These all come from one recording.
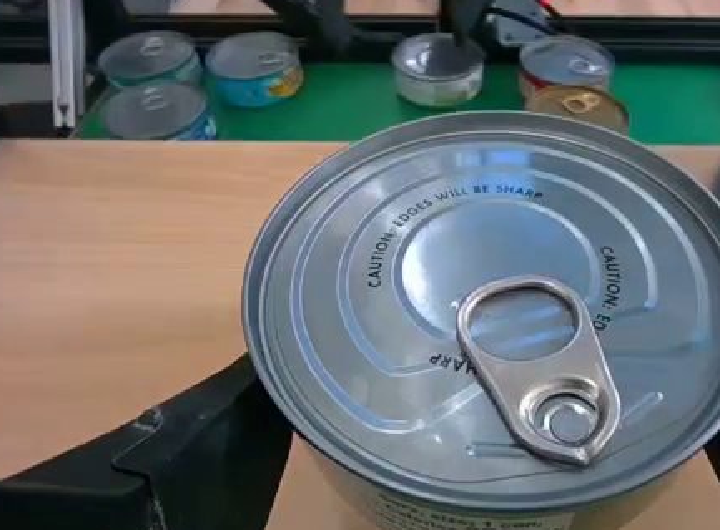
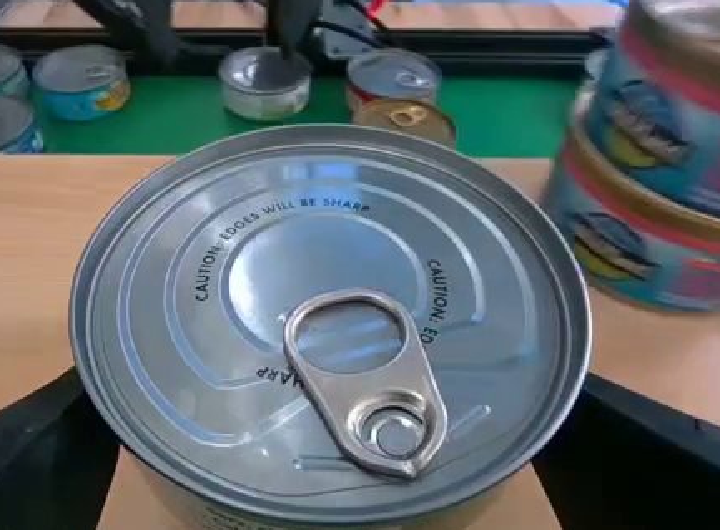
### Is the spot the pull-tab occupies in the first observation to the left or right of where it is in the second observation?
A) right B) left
A

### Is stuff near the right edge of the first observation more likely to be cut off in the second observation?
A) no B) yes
A

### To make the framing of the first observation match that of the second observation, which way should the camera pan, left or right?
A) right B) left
A

